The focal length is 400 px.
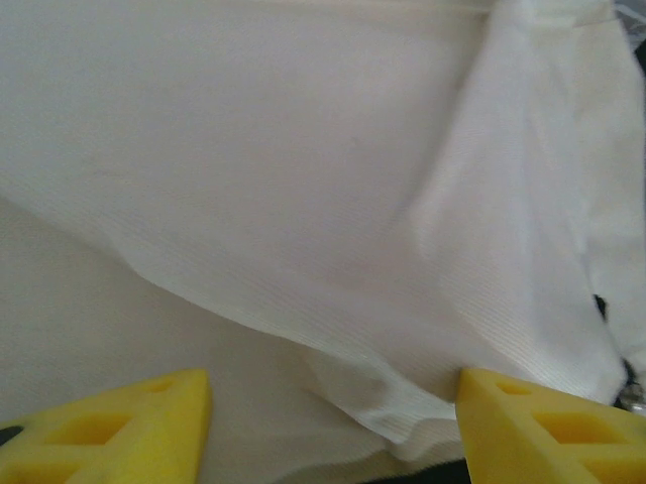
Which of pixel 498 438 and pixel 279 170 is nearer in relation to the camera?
pixel 498 438

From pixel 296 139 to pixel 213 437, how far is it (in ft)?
0.309

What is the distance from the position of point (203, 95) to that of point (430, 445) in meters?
0.127

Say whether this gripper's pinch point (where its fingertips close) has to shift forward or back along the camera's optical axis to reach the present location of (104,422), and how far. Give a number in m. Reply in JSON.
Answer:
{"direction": "back", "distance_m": 0.021}

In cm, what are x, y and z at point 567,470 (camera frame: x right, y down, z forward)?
(3.3, 3.1, 5.4)

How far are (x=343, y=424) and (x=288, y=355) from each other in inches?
0.96

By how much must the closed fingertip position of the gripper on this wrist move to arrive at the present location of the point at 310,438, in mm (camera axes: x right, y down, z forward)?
(-6, 18, 15)

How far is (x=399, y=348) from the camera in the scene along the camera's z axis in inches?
3.76

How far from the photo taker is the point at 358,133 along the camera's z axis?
14.5 cm

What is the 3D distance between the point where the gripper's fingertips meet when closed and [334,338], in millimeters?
12

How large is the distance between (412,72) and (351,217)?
0.073m

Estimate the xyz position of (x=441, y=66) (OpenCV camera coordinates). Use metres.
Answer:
(0.049, -0.075, 0.168)

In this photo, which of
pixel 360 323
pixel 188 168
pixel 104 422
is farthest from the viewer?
pixel 188 168

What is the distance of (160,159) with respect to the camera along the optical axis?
4.70 inches

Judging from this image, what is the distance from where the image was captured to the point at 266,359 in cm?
11.4

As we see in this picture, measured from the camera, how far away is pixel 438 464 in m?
0.108

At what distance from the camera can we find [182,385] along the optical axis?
80 millimetres

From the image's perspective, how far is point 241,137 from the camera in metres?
0.130

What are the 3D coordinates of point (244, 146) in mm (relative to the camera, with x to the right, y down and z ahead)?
(-27, -31, 129)

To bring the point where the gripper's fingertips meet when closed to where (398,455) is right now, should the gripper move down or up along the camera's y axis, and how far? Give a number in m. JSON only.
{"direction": "down", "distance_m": 0.024}

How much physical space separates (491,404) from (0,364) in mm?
118

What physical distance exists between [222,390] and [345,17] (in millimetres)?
142

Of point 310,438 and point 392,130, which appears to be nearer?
point 310,438

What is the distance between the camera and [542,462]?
58 mm

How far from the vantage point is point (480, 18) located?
17.9cm

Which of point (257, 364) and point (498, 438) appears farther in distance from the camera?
point (257, 364)

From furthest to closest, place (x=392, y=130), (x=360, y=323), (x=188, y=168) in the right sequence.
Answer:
1. (x=392, y=130)
2. (x=188, y=168)
3. (x=360, y=323)
